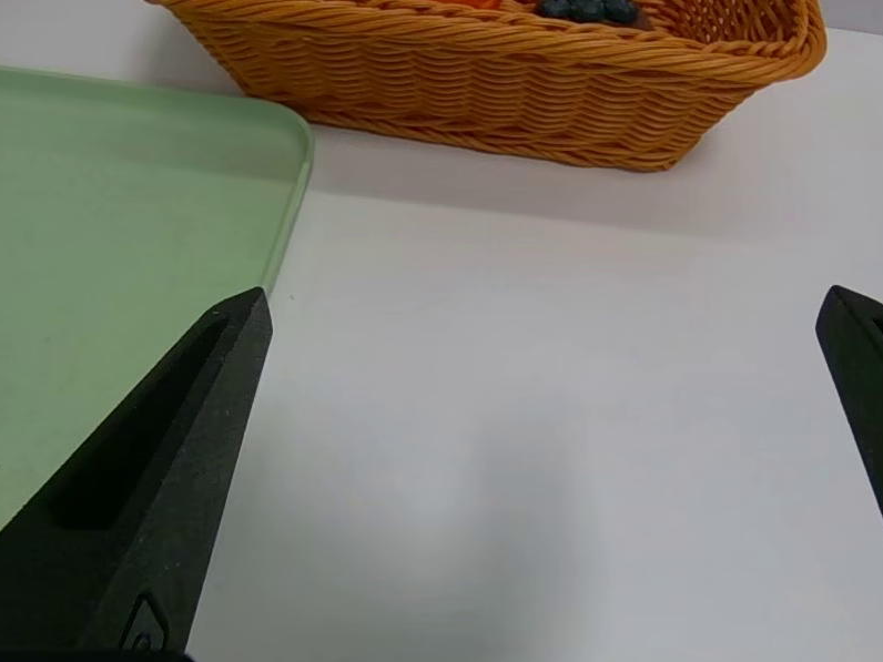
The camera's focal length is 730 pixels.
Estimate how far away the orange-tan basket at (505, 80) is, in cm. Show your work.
True size ≈ 26.1 cm
Opposite edges: (211, 53), (823, 53)
Size in pixels = 823 - 211 = 612 px
Distance from the camera = focal length × true size / size in pixels = 730 × 26.1 / 612 = 31.1 cm
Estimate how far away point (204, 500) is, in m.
0.097
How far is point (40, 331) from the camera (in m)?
0.279
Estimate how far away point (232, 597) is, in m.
0.228
